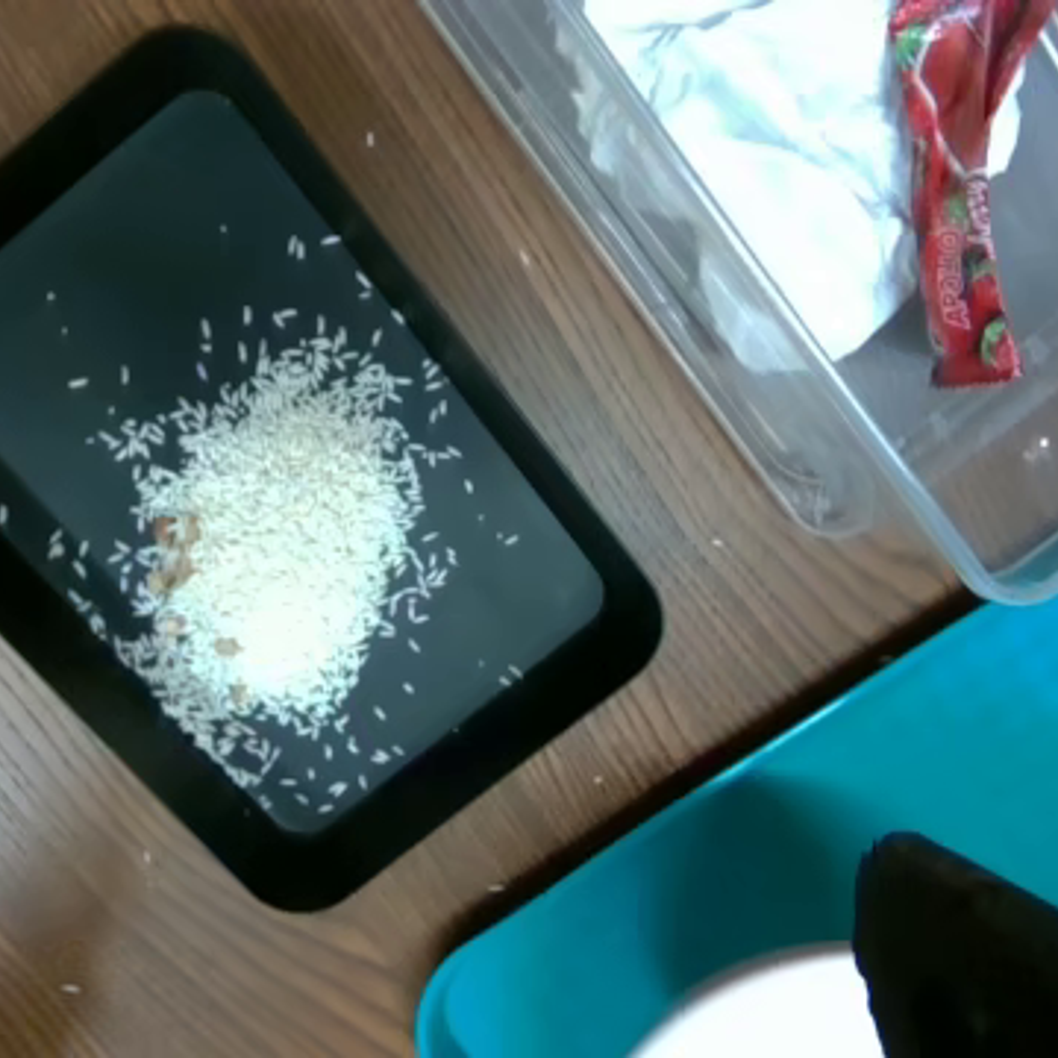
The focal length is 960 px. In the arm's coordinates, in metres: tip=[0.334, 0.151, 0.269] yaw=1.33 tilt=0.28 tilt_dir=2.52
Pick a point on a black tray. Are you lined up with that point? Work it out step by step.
Black tray: at (113, 248)
Where the gripper would land: (326, 483)
Offset right in the picture ≈ -0.076 m
Offset up in the picture ≈ 0.085 m
Picture right, in the arm's axes = (cos(yaw), sin(yaw)) = (cos(1.33), sin(1.33)) = (0.238, 0.971)
Picture up, in the arm's axes = (-sin(yaw), cos(yaw)) = (-0.971, 0.238)
Move = offset right · picture right + offset up · picture up = -0.076 · (0.238, 0.971) + 0.085 · (-0.971, 0.238) = (-0.101, -0.054) m
New position = tip + move = (0.334, 0.151) + (-0.101, -0.054) = (0.233, 0.097) m
Distance to move = √((-0.101)² + (-0.054)²) = 0.115 m
Lined up (within 0.02 m)? 0.115 ≥ 0.02, so no
